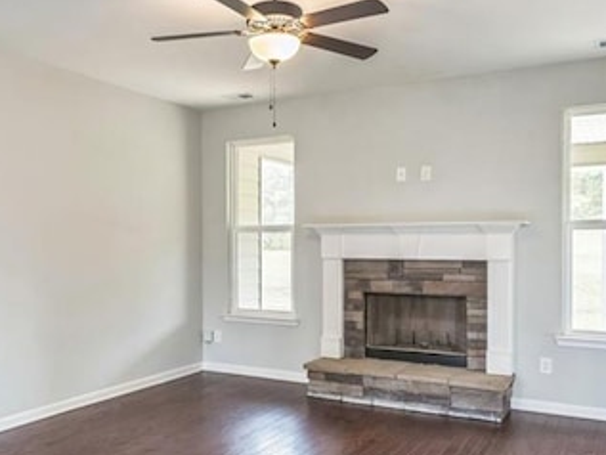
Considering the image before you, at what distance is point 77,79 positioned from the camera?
5013mm

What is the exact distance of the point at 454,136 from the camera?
544 cm

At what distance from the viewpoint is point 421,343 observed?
5.62 m

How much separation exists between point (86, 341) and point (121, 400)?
0.58 m

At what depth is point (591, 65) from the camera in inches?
196

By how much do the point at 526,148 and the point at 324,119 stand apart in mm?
1764

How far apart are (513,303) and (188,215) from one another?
3106 millimetres

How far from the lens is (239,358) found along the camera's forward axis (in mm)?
6364

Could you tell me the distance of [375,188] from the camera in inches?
227

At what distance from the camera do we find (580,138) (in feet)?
16.7

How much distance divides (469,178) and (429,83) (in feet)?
2.85

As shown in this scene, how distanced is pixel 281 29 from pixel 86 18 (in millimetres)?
1351

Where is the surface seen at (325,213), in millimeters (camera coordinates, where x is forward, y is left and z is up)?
(5961, -197, 130)

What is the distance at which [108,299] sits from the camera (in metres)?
5.35

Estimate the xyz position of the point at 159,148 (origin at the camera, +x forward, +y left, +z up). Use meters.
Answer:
(5.97, 1.35, 0.74)

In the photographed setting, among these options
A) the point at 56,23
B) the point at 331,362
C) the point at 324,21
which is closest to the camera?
the point at 324,21

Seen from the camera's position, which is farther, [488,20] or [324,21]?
[488,20]

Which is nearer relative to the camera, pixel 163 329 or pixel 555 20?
pixel 555 20

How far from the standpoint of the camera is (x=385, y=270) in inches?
222

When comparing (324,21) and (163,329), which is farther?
(163,329)

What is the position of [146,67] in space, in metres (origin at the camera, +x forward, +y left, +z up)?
(4.87, 1.20, 1.22)

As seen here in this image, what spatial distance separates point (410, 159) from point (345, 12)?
2792mm

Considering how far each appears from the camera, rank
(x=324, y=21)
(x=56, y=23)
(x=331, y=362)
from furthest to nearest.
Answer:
1. (x=331, y=362)
2. (x=56, y=23)
3. (x=324, y=21)
